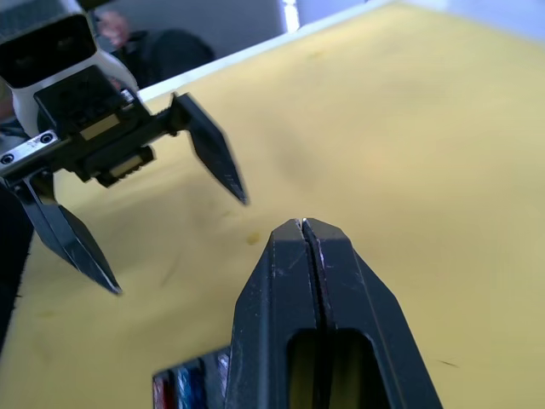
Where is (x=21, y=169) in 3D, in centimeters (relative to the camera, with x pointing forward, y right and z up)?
(15.6, -11.8, 1.6)

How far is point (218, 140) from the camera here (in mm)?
183

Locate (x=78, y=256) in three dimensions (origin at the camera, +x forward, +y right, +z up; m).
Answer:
(0.152, -0.088, -0.024)

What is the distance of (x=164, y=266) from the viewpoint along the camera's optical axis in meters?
0.231

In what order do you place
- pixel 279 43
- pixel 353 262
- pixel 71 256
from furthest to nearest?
pixel 279 43 → pixel 71 256 → pixel 353 262

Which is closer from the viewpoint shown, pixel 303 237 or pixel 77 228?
pixel 303 237

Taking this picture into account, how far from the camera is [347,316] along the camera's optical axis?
6.1 cm

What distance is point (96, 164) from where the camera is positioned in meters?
0.185

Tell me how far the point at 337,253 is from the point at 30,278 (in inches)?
11.06

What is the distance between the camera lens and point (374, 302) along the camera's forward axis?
0.064 metres

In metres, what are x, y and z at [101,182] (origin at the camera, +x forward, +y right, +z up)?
(0.200, -0.102, 0.012)

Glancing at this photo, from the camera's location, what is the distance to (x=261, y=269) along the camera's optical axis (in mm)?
74

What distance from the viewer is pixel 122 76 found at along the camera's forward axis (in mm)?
196

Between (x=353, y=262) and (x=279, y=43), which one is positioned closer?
(x=353, y=262)

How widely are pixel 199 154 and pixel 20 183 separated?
8.9 cm

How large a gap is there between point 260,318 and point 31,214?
0.477ft

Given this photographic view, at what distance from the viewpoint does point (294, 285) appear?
65mm

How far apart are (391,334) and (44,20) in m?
0.170

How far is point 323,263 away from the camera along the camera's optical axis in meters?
0.071

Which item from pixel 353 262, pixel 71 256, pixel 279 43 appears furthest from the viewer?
pixel 279 43

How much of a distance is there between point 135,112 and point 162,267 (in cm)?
10.7

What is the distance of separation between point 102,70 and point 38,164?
0.059 meters

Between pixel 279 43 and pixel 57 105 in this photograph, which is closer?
pixel 57 105
